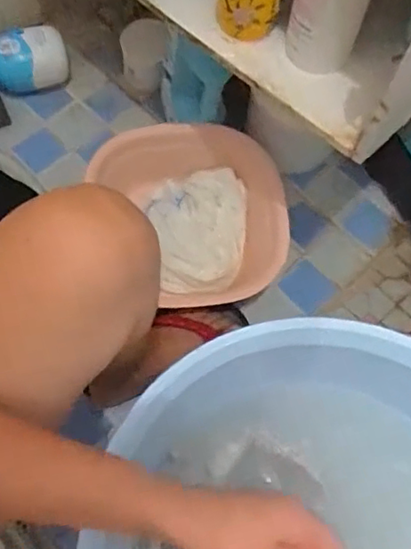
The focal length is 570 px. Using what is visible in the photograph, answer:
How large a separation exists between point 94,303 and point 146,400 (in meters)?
0.138

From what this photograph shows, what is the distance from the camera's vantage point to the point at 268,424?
22.21 inches

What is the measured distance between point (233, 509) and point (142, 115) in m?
0.727

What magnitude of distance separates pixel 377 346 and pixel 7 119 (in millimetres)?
689

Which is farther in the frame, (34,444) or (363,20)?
(363,20)

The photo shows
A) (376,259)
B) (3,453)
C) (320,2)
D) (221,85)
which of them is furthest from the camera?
(376,259)

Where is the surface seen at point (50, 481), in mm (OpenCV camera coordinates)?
(-98, 130, 352)

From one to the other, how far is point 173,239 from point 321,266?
9.30 inches

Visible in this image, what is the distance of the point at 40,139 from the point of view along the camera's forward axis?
886mm

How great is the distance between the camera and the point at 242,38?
58.8cm

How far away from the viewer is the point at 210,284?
813mm

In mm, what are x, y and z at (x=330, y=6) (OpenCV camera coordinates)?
(112, -244, 525)

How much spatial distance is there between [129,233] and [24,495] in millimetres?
180

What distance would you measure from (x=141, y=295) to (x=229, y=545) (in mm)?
169

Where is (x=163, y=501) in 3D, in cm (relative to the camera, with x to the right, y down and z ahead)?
(-2.8, 14.3, 36.3)

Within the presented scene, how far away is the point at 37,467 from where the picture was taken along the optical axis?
1.157 ft

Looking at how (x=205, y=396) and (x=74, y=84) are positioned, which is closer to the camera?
(x=205, y=396)

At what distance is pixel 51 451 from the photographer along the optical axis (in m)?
0.360

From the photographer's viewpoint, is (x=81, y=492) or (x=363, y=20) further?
(x=363, y=20)

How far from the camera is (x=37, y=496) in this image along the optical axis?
35.4 cm

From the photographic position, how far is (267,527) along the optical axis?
14.40 inches

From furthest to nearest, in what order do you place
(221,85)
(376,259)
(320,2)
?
(376,259) → (221,85) → (320,2)

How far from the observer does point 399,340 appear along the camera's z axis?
51.8 centimetres
